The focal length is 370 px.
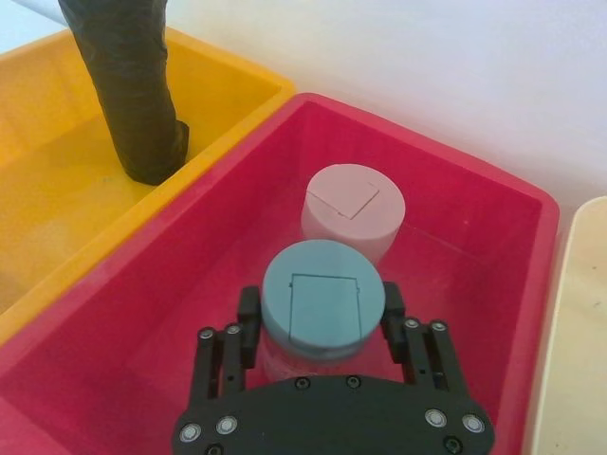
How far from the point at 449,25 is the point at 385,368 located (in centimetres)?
20.5

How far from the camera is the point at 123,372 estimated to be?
19.3 cm

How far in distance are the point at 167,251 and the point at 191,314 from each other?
52mm

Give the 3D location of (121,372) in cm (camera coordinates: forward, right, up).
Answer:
(19.3, -9.6, -7.6)

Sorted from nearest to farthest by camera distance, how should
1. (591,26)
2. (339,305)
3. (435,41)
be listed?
(339,305), (591,26), (435,41)

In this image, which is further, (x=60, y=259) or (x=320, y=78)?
(x=320, y=78)

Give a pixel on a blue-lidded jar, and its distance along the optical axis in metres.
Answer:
[322, 299], 0.151 metres

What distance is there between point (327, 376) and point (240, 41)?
0.279 metres

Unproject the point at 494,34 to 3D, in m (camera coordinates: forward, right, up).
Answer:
(0.212, 0.109, 0.111)

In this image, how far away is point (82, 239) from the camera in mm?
244

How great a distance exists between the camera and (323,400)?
0.349 ft

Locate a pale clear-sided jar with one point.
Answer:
(353, 203)

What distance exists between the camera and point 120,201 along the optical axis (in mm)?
265

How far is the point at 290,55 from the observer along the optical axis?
0.945 ft

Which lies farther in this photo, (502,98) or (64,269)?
(502,98)

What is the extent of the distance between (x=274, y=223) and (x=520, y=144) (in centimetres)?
17.2

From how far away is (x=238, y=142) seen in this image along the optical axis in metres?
0.214

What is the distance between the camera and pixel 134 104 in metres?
0.220

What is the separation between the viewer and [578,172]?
0.774ft
